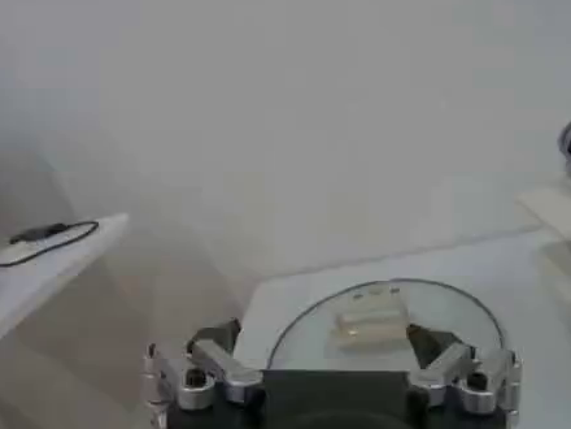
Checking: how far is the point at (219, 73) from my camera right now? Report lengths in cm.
67.0 cm.

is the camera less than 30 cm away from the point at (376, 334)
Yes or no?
No.

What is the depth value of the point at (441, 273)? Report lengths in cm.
62.6 cm.

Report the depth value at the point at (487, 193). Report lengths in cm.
64.7 cm.

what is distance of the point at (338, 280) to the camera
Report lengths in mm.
710 mm.

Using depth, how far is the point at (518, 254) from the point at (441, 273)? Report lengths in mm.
112 mm.

